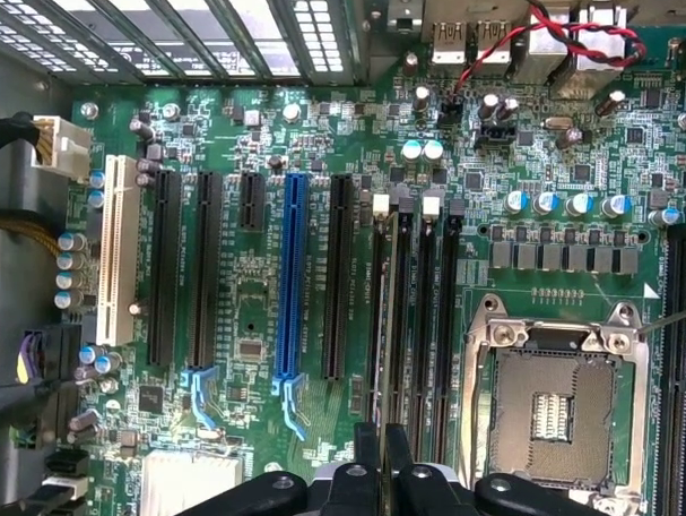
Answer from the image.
(1) depth of the motherboard at (x=249, y=315)
Reply in plain English.
Solution: About 20.7 centimetres from the camera.
(2) Distance of pixel (x=34, y=469) from the lens? Reply in plain English.
Solution: I'd estimate 20.7 centimetres.
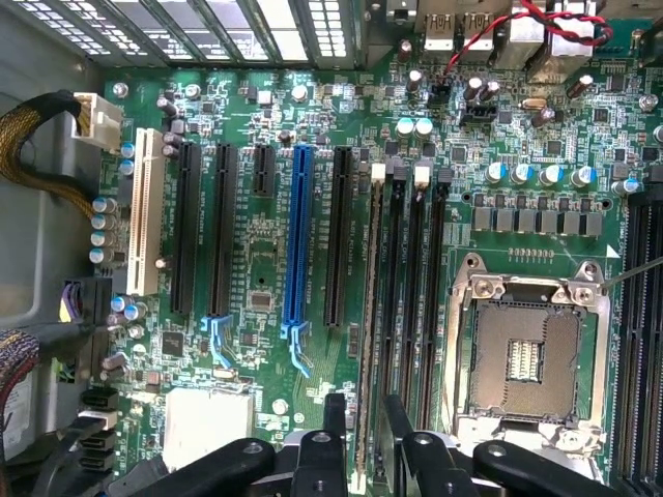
(3) depth of the thin strip at (x=372, y=312)
Reply in plain English.
Solution: About 20.8 centimetres from the camera.
(4) Distance of pixel (x=602, y=229) from the lens? Reply in plain English.
Solution: I'd estimate 19.8 centimetres.
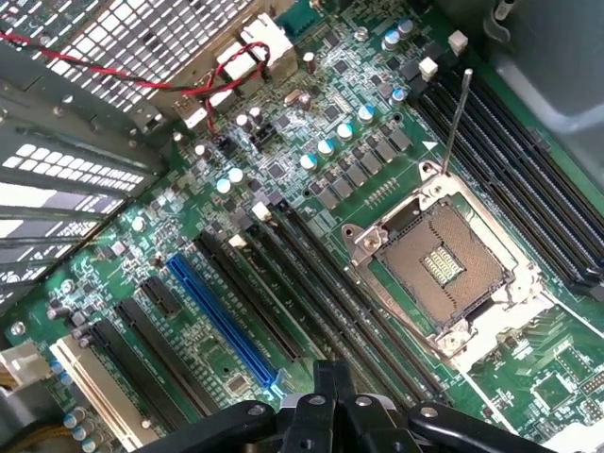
(5) depth of the bare processor socket at (x=444, y=269)
Reply in plain English.
Solution: About 20.8 centimetres from the camera.
(6) Distance of pixel (x=446, y=250) from the lens? Reply in plain English.
Solution: I'd estimate 20.8 centimetres.
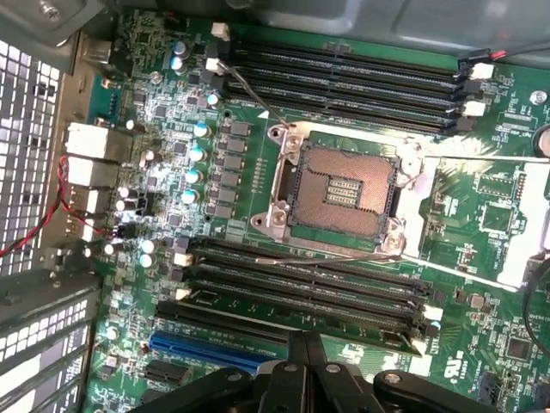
(7) depth of the bare square processor socket at (x=339, y=190)
Reply in plain English.
Solution: About 20.8 centimetres from the camera.
(8) Distance of pixel (x=514, y=243) from the lens? Reply in plain English.
Solution: I'd estimate 15.5 centimetres.
